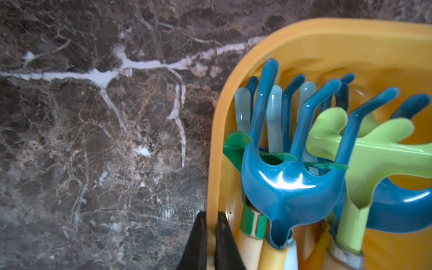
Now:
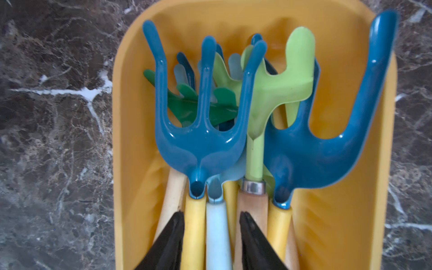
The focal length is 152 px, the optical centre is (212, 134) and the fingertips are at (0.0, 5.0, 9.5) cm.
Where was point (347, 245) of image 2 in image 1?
out of view
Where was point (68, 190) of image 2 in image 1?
[85, 199]
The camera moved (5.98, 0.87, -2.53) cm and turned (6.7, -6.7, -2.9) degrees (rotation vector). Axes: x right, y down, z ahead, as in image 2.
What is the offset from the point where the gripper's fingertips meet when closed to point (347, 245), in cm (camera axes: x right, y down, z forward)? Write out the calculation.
Match in image 1: out of view, so can't triangulate
Estimated depth: about 9.8 cm
Right of the camera: about 8.8 cm
Down from the camera: about 6.7 cm
From the fingertips = (right, down, depth) - fingertips = (8.8, 6.7, 9.8) - (0.0, 5.0, 9.5) = (8.8, 1.7, 0.3) cm
Would the fingertips close on that exact spot? no
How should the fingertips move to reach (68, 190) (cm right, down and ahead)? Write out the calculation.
Match in image 1: (85, 199)
Lens distortion: small
With the camera's turn undone = (85, 199) rotated by (-6.7, 6.7, 2.9) degrees = (104, 208)
Shift in x = 104 - 68 = 36 px
Pixels from centre = 104 - 212 = -108 px
Depth = (focal length * move right - pixels from centre * move ahead) / shift = (152 * 5.98 - (-108) * (-2.53)) / 36 = (908.96 - 273.24) / 36 = 635.72 / 36 = 17.7 cm
Right of the camera: about -16.8 cm
Down from the camera: about 6.2 cm
From the fingertips = (right, down, depth) - fingertips = (-16.8, 6.2, 17.7) - (0.0, 5.0, 9.5) = (-16.8, 1.2, 8.2) cm
Would the fingertips close on that exact spot? no
